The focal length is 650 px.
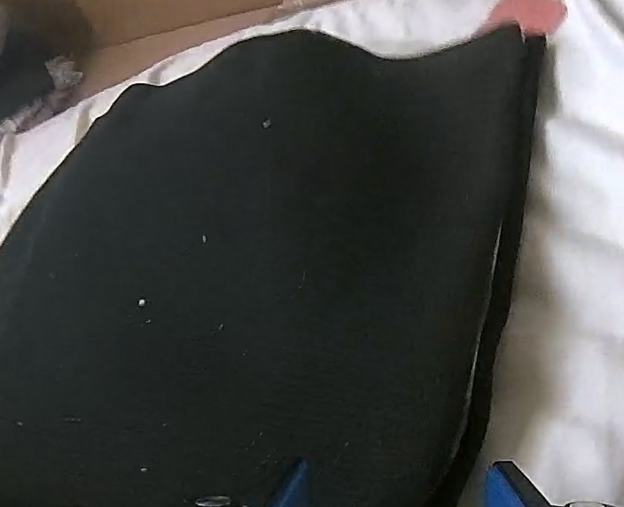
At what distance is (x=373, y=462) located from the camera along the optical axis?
188 mm

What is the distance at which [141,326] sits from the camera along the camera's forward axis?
27.2 cm

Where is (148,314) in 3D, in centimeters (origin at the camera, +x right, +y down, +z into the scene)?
(-6.9, 2.4, 27.4)

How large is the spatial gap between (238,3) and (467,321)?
482 millimetres

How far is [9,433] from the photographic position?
0.947ft

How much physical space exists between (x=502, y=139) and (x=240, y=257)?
115 millimetres

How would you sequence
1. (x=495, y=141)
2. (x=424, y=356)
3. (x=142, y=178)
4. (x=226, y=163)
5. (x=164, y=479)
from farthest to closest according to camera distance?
1. (x=142, y=178)
2. (x=226, y=163)
3. (x=495, y=141)
4. (x=164, y=479)
5. (x=424, y=356)

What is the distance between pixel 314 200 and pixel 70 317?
0.137m

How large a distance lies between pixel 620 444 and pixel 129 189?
0.265m

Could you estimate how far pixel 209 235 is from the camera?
0.279 m

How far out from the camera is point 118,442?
0.813 feet

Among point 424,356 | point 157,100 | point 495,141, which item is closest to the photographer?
point 424,356

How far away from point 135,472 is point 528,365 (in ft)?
0.488

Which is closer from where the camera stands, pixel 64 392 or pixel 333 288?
pixel 333 288

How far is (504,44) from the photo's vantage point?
0.990 ft

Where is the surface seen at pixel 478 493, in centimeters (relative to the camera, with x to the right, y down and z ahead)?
(5.0, 7.3, 18.9)

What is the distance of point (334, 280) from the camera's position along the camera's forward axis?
9.13 inches

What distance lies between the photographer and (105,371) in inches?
10.66

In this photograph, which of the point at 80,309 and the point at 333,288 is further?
the point at 80,309

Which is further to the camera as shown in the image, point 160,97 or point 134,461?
point 160,97

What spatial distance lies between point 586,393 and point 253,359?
0.113 meters

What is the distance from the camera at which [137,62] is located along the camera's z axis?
66.0 centimetres

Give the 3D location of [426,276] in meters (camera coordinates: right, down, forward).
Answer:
(0.038, 0.008, 0.217)
